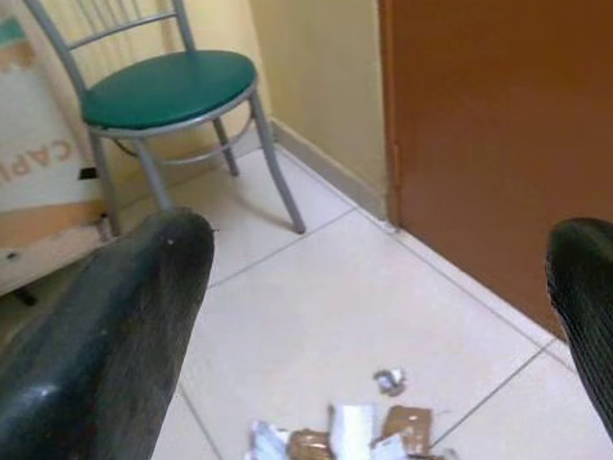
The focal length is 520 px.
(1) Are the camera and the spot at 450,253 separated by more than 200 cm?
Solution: no
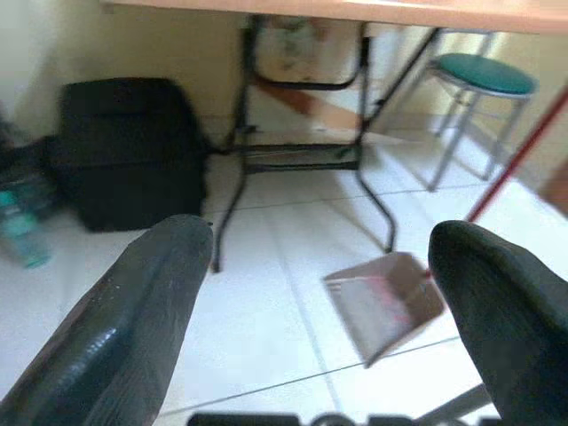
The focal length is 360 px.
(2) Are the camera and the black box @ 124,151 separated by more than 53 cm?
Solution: yes
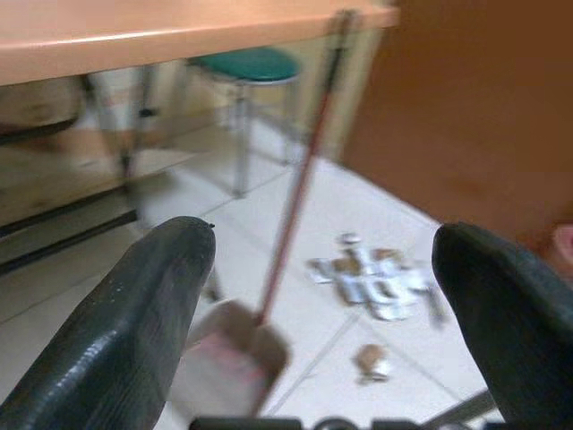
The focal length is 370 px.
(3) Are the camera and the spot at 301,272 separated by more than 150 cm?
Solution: no
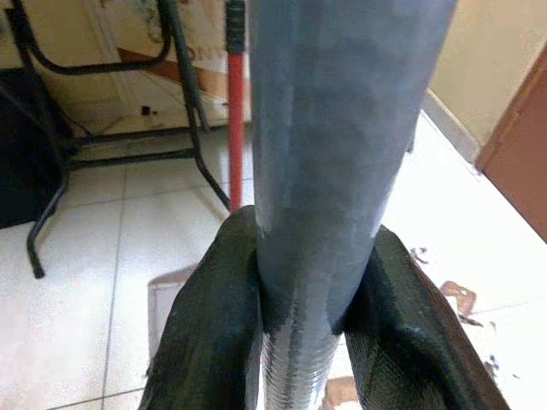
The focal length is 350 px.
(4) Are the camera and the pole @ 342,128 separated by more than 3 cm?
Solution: yes
